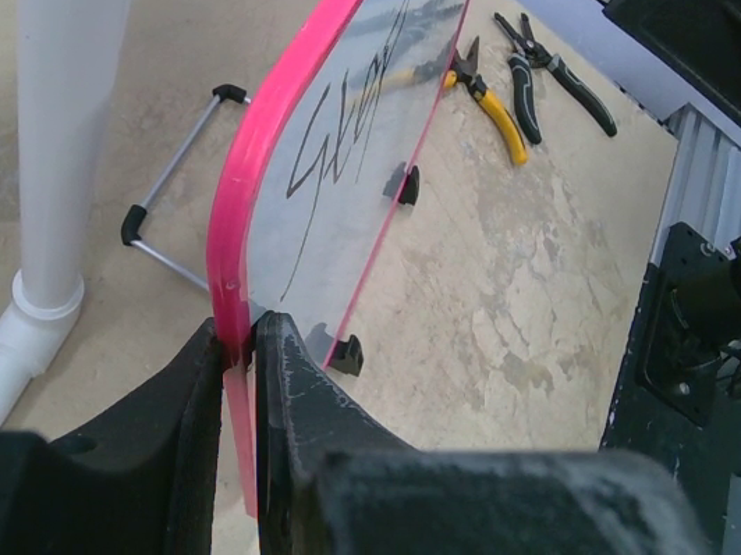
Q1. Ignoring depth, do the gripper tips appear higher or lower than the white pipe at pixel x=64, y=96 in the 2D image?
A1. The gripper tips are lower in the 2D image.

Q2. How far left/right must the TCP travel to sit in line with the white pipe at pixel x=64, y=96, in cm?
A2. 5.2 cm left to line up with the white pipe at pixel x=64, y=96.

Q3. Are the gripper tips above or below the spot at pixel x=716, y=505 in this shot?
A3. In the shot, the gripper tips are above the spot at pixel x=716, y=505.

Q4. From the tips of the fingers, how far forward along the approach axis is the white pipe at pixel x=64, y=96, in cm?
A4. 5.5 cm in the pointing direction.

